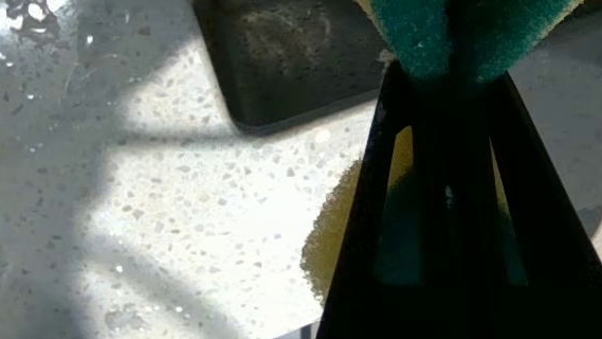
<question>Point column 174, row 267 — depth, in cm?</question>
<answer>I'd say 32 centimeters.</answer>
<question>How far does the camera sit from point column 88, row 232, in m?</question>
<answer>About 0.30 meters from the camera.</answer>
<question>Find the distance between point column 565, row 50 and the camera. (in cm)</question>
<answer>Somewhere near 32 centimeters.</answer>
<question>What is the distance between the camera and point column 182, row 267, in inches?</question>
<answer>12 inches.</answer>
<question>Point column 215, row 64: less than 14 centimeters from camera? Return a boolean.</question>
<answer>false</answer>
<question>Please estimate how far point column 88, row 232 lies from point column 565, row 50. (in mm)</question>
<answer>Approximately 230 millimeters.</answer>
